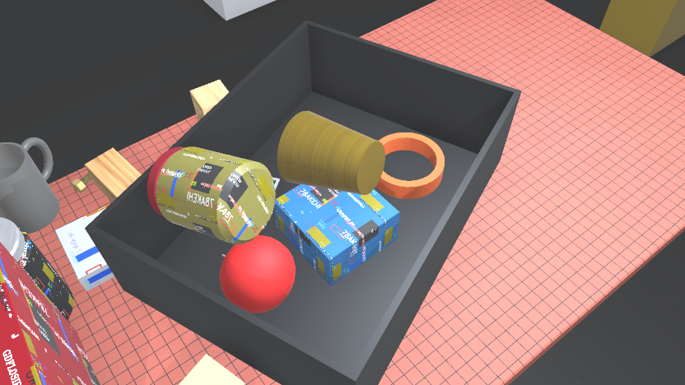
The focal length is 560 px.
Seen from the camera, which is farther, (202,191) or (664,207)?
(664,207)

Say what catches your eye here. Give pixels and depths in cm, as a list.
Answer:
- bolt (81, 183): 71.3 cm
- jar (212, 192): 52.3 cm
- box (336, 227): 61.1 cm

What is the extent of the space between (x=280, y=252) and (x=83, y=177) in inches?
12.67

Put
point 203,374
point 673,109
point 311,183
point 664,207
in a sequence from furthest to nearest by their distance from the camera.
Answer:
point 673,109 > point 664,207 > point 311,183 > point 203,374

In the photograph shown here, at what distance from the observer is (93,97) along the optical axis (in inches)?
85.64

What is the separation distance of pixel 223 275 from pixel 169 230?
0.411ft

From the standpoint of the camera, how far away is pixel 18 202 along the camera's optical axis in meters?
0.640

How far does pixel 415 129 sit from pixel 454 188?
114 mm

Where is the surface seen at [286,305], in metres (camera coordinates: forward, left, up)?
(0.611, 0.061, -0.124)

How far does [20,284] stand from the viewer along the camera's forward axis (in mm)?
453

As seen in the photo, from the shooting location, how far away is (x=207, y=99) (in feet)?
2.513

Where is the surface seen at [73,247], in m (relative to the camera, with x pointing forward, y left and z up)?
(0.632, 0.307, -0.063)

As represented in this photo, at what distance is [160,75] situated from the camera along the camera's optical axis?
2.258 metres

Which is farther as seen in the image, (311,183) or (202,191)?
(311,183)

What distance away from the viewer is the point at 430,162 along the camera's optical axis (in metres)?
0.745

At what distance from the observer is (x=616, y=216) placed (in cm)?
68.9

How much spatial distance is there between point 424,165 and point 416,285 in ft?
0.834

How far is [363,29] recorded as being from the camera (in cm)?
244.6
